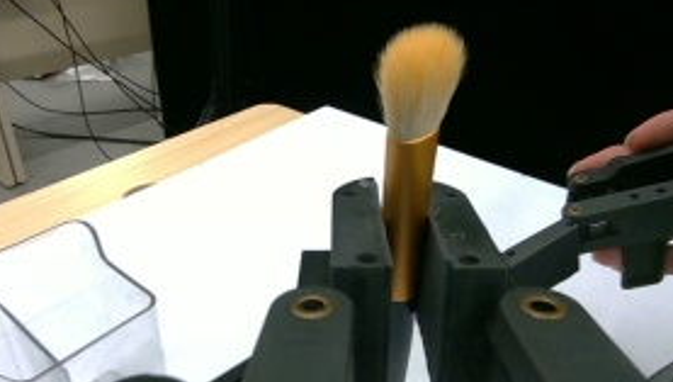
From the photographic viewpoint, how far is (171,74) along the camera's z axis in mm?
1500

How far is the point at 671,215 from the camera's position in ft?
0.642

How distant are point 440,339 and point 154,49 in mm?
1511

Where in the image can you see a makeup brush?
[411, 156]

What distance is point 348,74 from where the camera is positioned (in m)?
1.265

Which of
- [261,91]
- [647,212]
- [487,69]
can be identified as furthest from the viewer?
[261,91]

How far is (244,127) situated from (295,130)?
8.0 cm

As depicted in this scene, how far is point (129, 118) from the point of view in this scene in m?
2.050

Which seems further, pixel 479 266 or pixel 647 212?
pixel 647 212

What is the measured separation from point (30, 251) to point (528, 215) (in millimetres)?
376

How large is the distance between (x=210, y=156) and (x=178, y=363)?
29.2 cm

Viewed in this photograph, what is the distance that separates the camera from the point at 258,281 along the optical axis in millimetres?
371

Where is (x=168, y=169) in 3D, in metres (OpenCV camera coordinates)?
(-0.168, -0.022, 0.536)

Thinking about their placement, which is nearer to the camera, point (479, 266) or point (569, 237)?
point (479, 266)

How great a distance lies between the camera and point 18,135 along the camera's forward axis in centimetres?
190.5

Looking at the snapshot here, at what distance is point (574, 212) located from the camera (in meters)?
0.202

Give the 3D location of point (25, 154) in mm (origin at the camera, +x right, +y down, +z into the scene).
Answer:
(-1047, -123, 1801)

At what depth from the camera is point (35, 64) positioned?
1.530m
